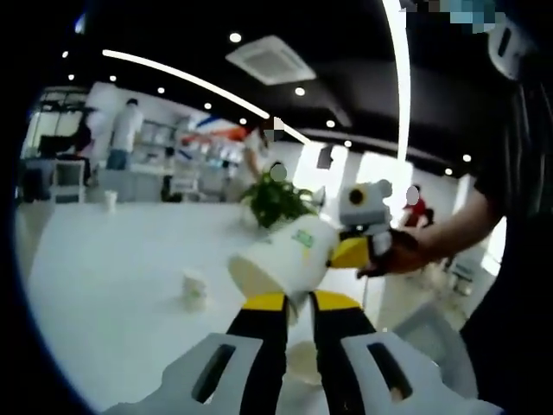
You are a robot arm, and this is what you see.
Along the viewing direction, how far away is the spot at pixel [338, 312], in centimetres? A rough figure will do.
8 cm
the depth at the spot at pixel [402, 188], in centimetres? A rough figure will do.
451 cm
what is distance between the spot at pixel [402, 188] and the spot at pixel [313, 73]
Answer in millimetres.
3981 mm
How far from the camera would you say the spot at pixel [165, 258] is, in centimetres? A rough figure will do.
43 cm
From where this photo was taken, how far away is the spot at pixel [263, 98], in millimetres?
3852 mm
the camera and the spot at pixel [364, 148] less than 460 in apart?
yes
